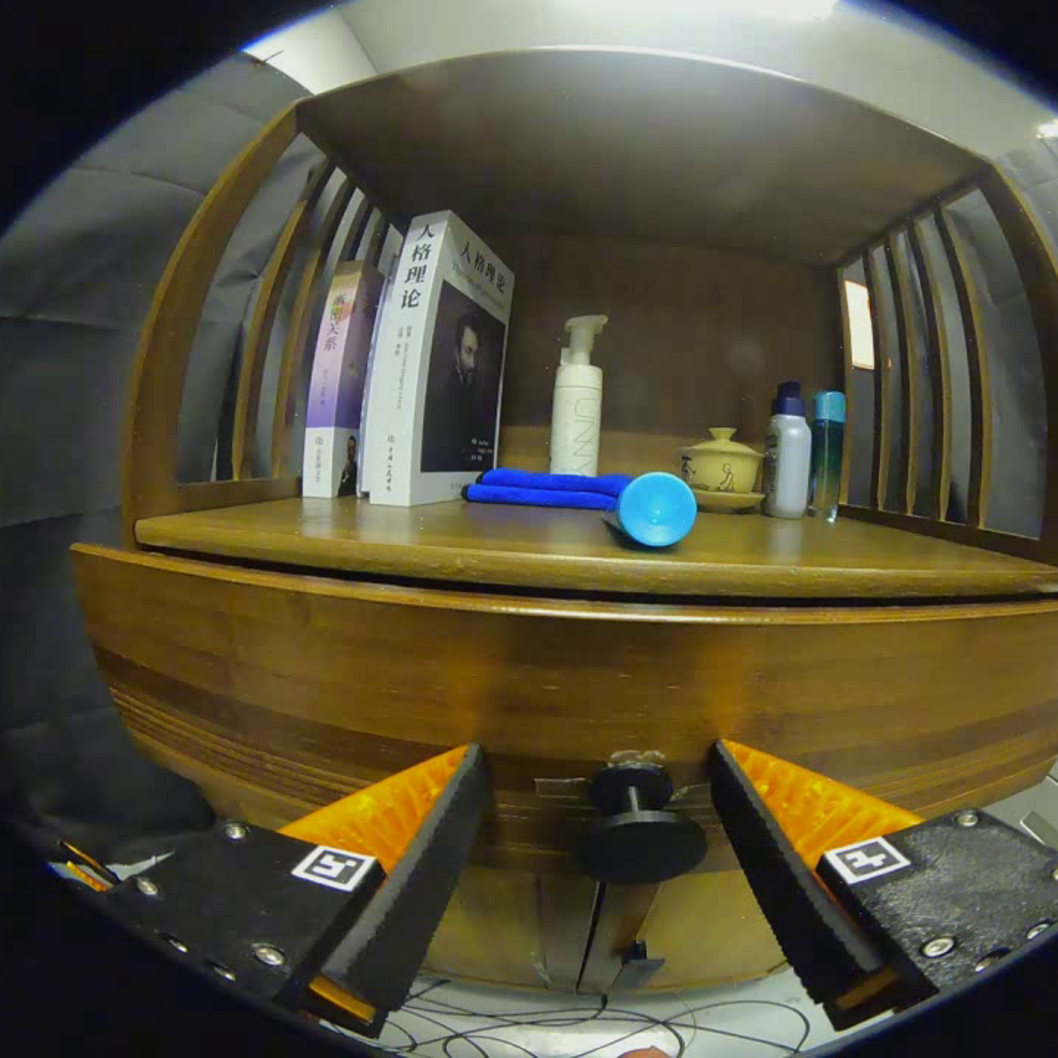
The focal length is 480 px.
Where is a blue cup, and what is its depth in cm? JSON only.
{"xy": [656, 509], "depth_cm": 18.6}
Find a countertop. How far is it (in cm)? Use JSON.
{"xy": [578, 551], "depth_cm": 18.1}
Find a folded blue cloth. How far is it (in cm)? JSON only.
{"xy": [548, 482], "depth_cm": 36.7}
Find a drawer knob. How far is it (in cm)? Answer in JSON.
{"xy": [641, 826], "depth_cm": 11.0}
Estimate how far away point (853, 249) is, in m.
0.390
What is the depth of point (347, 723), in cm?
14.8
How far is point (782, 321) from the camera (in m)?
0.481
